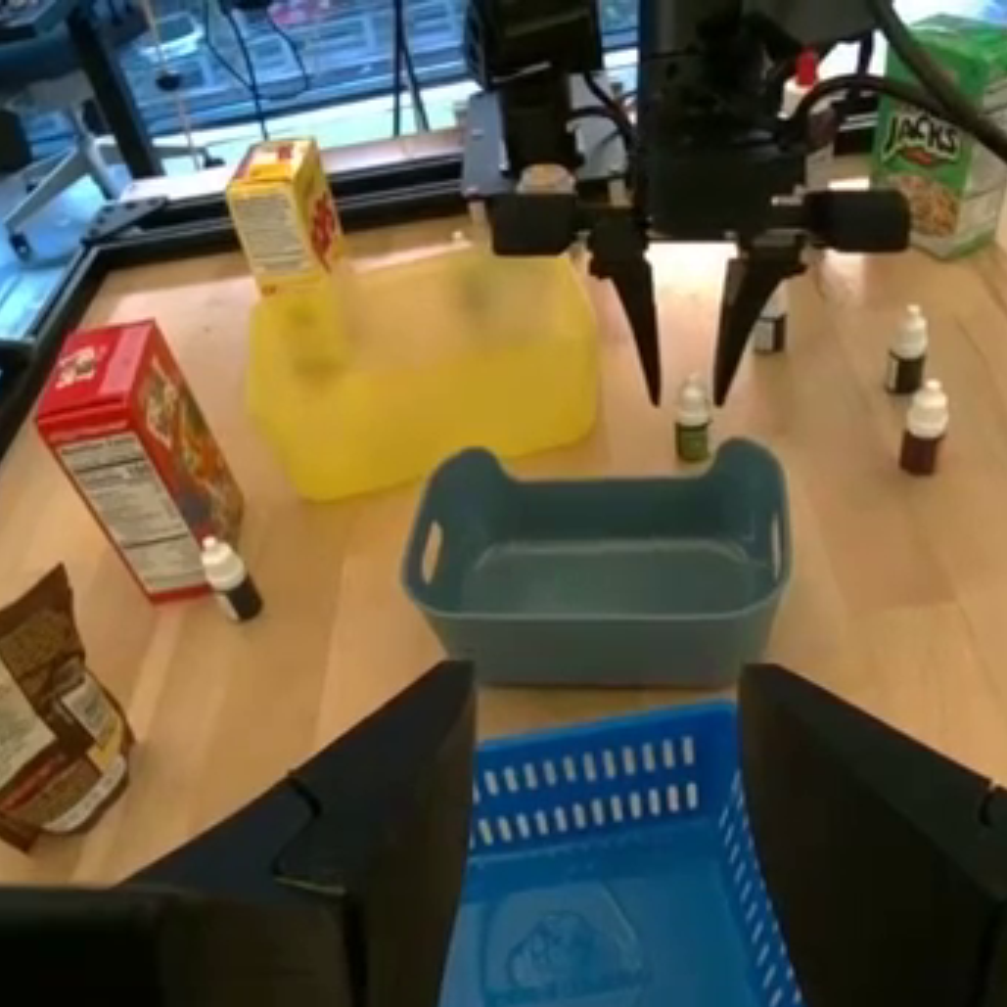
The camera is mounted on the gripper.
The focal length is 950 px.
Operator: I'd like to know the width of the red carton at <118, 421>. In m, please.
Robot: ~0.071 meters.
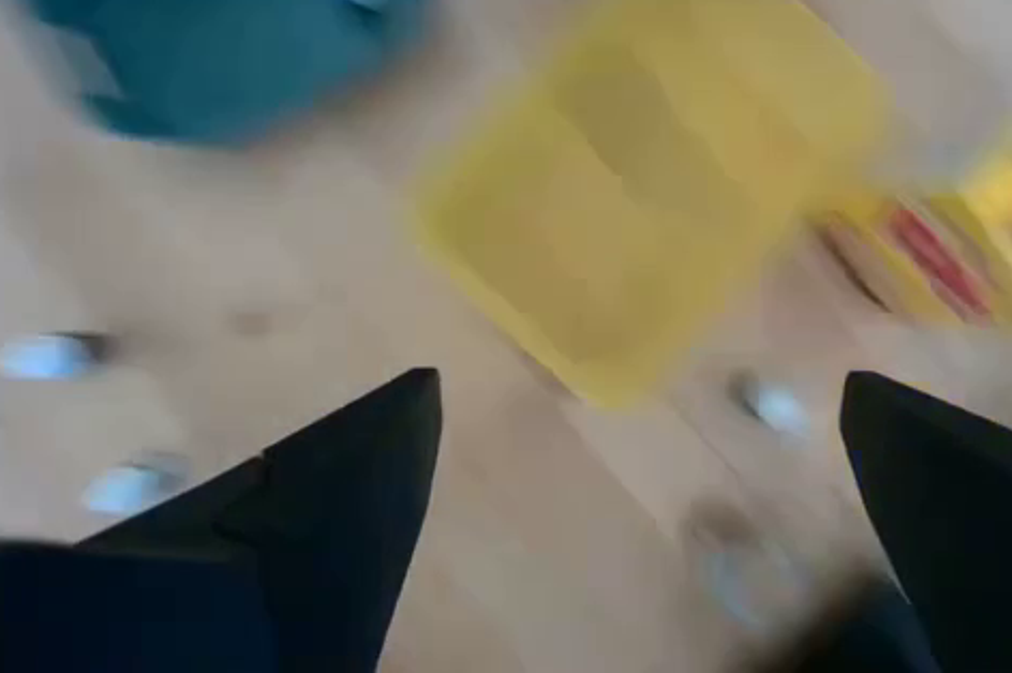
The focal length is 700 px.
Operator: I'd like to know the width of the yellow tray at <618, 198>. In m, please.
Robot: ~0.196 meters.
